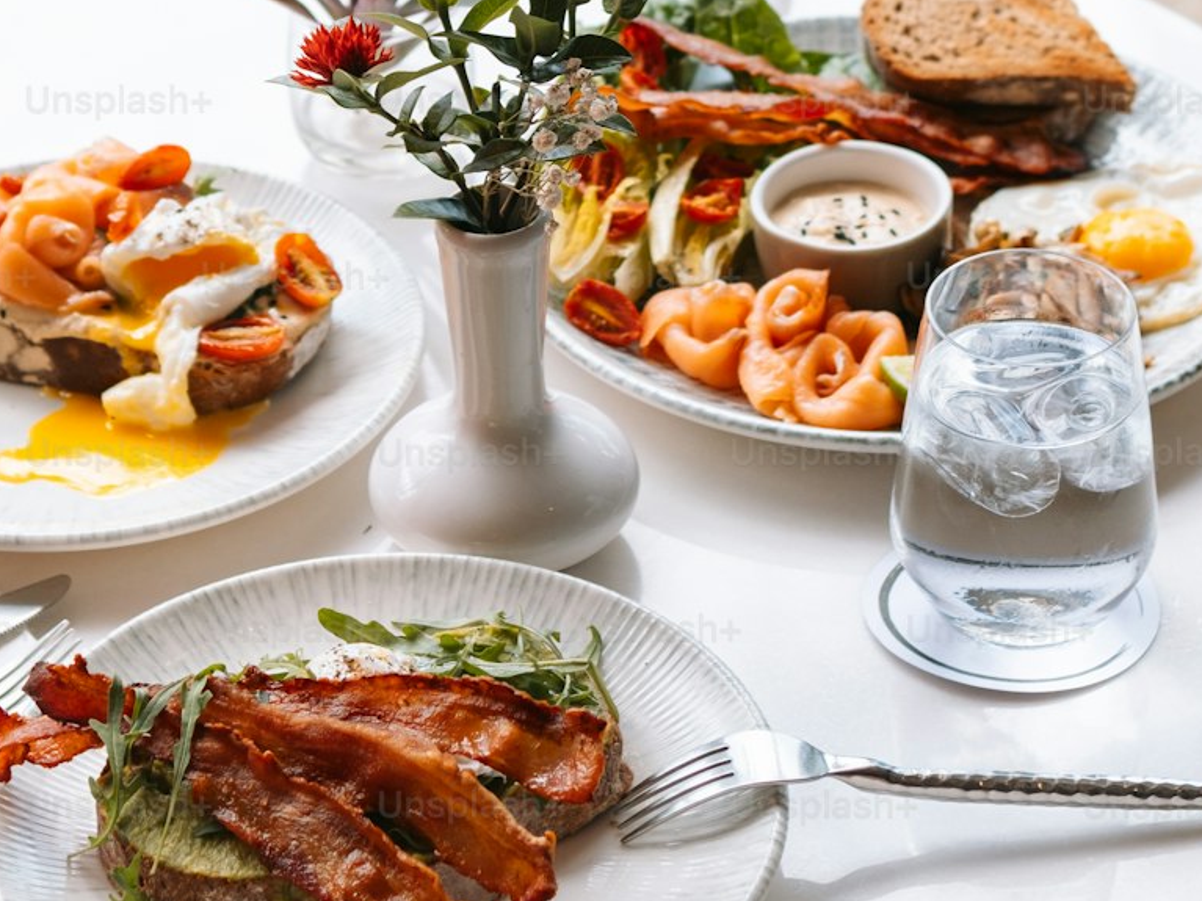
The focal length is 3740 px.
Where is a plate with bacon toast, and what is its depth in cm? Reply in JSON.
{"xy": [367, 825], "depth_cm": 105.3}
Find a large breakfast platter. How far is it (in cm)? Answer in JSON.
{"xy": [1078, 204], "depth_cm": 135.5}
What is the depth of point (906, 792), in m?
1.10
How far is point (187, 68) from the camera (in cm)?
148.4
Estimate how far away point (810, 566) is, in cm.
121.7
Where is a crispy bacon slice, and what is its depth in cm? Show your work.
Location: (400, 707)
Opposite edges: (33, 674), (601, 745)
Size in pixels = √((601 - 33)² + (745 - 674)²) = 572 px
Actual size ≈ 16.6 cm
Distance = focal length × actual size / size in pixels = 3740 × 16.6 / 572 = 108.5 cm
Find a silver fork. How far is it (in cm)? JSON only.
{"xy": [887, 777], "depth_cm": 109.4}
